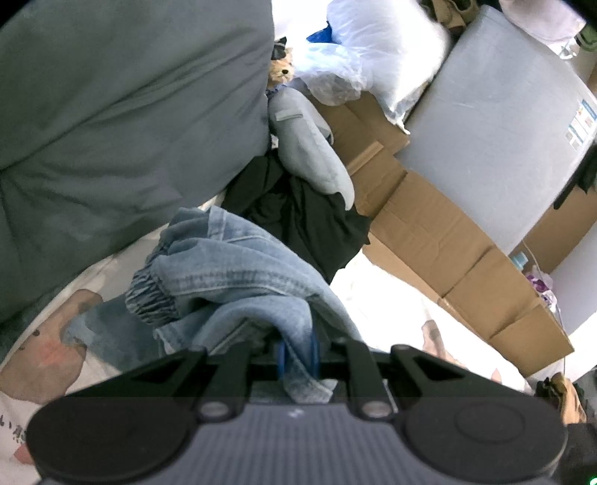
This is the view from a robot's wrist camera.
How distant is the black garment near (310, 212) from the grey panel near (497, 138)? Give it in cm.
About 51.0 centimeters.
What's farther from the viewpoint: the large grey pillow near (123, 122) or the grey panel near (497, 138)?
The grey panel.
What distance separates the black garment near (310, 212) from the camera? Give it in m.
About 0.471 meters.
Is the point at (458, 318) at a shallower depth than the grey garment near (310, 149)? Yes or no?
No.
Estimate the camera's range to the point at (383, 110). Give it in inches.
About 22.5 inches.
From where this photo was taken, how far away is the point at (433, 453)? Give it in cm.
About 3.9 centimeters.
